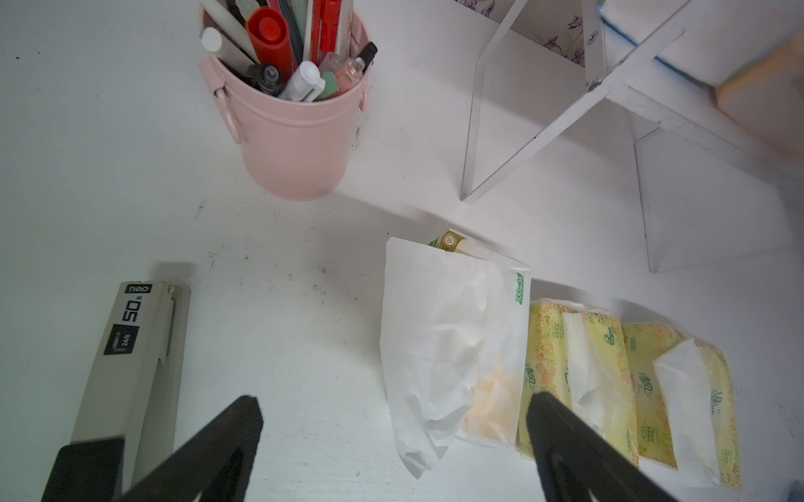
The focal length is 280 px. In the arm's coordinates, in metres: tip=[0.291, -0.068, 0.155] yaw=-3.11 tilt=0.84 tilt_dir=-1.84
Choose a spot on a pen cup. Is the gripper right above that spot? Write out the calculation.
Pen cup: at (291, 137)
Spot straight below the gripper: (340, 372)
Offset right in the picture ≈ -0.050 m
Offset up in the picture ≈ 0.133 m
Picture right, in the arm's axes = (cos(yaw), sin(yaw)) = (cos(-3.11), sin(-3.11)) = (-1.000, -0.032)
Picture up, in the arm's axes = (-sin(yaw), cos(yaw)) = (0.032, -1.000)
Move = offset right * picture right + offset up * picture up = -0.050 * (-1.000, -0.032) + 0.133 * (0.032, -1.000) = (0.054, -0.131) m
Target = tip + move = (0.291, -0.068) + (0.054, -0.131) = (0.345, -0.199) m
Length of the move = sqrt(0.054^2 + (-0.131)^2) = 0.142 m
Lined up (within 0.02 m)? 0.142 >= 0.02, so no
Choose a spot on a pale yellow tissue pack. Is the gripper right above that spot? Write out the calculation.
Pale yellow tissue pack: at (651, 339)
Spot straight below the gripper: (340, 372)
Offset right in the picture ≈ 0.315 m
Offset up in the picture ≈ 0.024 m
Picture right, in the arm's axes = (cos(yaw), sin(yaw)) = (cos(-3.11), sin(-3.11)) = (-1.000, -0.032)
Picture up, in the arm's axes = (-sin(yaw), cos(yaw)) = (0.032, -1.000)
Move = offset right * picture right + offset up * picture up = 0.315 * (-1.000, -0.032) + 0.024 * (0.032, -1.000) = (-0.314, -0.034) m
Target = tip + move = (0.291, -0.068) + (-0.314, -0.034) = (-0.023, -0.102) m
Length of the move = sqrt((-0.314)^2 + (-0.034)^2) = 0.316 m
Lined up (within 0.02 m)? 0.316 >= 0.02, so no
